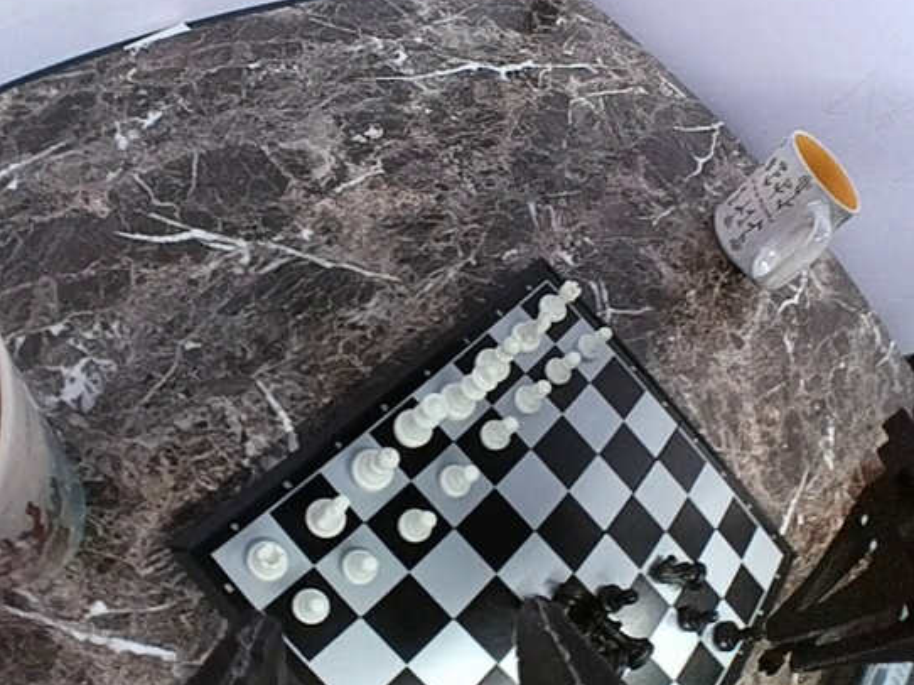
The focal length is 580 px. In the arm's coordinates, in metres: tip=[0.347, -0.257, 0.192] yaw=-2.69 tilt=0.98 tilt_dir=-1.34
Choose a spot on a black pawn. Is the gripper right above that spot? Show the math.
Black pawn: pixel (693, 620)
Going straight down, the gripper lands at: (284, 630)
Error right in the image: about 0.222 m
Error up in the image: about -0.010 m
Image right, in the arm's axes = (cos(yaw), sin(yaw)) = (cos(-2.69), sin(-2.69)) = (-0.900, -0.436)
Image up, in the arm's axes = (-sin(yaw), cos(yaw)) = (0.436, -0.900)
Move = error right * image right + error up * image up = 0.222 * (-0.900, -0.436) + (-0.010) * (0.436, -0.900) = (-0.204, -0.088) m
Goal = tip + move = (0.347, -0.257) + (-0.204, -0.088) = (0.143, -0.345) m
Length of the move = sqrt((-0.204)^2 + (-0.088)^2) = 0.222 m
Lined up (within 0.02 m)? 0.222 >= 0.02, so no
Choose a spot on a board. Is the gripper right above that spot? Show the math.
Board: pixel (607, 485)
Going straight down, the gripper lands at: (284, 630)
Error right in the image: about 0.173 m
Error up in the image: about 0.074 m
Image right, in the arm's axes = (cos(yaw), sin(yaw)) = (cos(-2.69), sin(-2.69)) = (-0.900, -0.436)
Image up, in the arm's axes = (-sin(yaw), cos(yaw)) = (0.436, -0.900)
Move = error right * image right + error up * image up = 0.173 * (-0.900, -0.436) + 0.074 * (0.436, -0.900) = (-0.123, -0.142) m
Goal = tip + move = (0.347, -0.257) + (-0.123, -0.142) = (0.224, -0.399) m
Length of the move = sqrt((-0.123)^2 + (-0.142)^2) = 0.188 m
Lined up (within 0.02 m)? 0.188 >= 0.02, so no
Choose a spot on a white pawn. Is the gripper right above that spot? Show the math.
White pawn: pixel (494, 436)
Going straight down, the gripper lands at: (284, 630)
Error right in the image: about 0.099 m
Error up in the image: about 0.097 m
Image right, in the arm's axes = (cos(yaw), sin(yaw)) = (cos(-2.69), sin(-2.69)) = (-0.900, -0.436)
Image up, in the arm's axes = (-sin(yaw), cos(yaw)) = (0.436, -0.900)
Move = error right * image right + error up * image up = 0.099 * (-0.900, -0.436) + 0.097 * (0.436, -0.900) = (-0.047, -0.130) m
Goal = tip + move = (0.347, -0.257) + (-0.047, -0.130) = (0.300, -0.387) m
Length of the move = sqrt((-0.047)^2 + (-0.130)^2) = 0.138 m
Lined up (within 0.02 m)? 0.138 >= 0.02, so no
